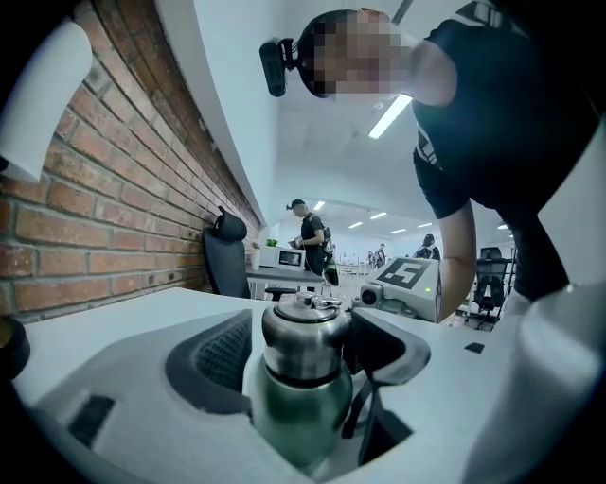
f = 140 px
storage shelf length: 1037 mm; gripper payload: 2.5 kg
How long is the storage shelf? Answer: The storage shelf is 1037 mm long.
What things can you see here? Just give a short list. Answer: Bottle, gripper, table, people, office chairs, brick wall, ceiling lights
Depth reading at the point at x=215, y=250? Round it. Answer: about 2 feet
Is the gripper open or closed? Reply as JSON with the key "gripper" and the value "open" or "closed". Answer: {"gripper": "open"}
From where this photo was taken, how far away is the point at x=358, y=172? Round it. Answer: about 10 feet
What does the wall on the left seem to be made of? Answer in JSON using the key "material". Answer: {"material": "brick"}
